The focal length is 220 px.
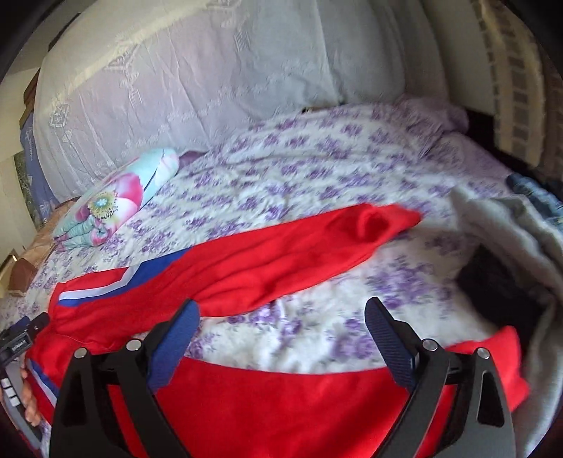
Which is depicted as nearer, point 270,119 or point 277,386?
point 277,386

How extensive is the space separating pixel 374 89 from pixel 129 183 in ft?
2.473

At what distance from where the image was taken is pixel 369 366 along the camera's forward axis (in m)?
0.140

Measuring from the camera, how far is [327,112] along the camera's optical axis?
20.92 inches

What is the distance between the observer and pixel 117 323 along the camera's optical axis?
0.198 meters

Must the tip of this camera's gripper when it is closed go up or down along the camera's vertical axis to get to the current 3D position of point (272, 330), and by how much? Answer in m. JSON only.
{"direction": "down", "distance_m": 0.047}

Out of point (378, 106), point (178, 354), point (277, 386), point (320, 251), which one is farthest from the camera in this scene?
point (378, 106)

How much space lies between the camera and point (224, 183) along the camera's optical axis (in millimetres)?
542

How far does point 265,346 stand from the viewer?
176 mm

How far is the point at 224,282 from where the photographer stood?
234mm

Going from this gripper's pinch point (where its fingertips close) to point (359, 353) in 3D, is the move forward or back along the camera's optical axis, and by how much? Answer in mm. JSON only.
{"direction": "forward", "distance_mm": 23}

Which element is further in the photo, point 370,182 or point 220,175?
point 220,175

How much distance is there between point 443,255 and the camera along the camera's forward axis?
0.678 ft

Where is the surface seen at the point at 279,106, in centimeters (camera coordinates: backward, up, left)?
(-55.3, 39.4, 0.9)

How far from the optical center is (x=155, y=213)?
0.495 meters

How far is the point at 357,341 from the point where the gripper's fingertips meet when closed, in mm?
85

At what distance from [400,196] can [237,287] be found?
0.987 feet

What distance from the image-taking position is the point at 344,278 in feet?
0.728

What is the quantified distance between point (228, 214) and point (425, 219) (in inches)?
12.92

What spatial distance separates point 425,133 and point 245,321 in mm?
619

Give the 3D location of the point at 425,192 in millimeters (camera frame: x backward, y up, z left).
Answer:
(-323, 87, -259)

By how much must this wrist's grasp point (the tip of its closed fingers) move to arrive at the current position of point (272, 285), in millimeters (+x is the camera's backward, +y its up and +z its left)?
(-94, -11, 11)

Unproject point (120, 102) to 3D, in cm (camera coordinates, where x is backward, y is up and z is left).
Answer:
(-51.8, 52.0, 61.2)

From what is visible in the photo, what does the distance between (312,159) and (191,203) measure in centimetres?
31.2

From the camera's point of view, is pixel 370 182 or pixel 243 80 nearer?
pixel 370 182

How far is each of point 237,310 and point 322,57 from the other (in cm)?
64.9

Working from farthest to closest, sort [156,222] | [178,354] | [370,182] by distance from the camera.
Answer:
[156,222], [370,182], [178,354]
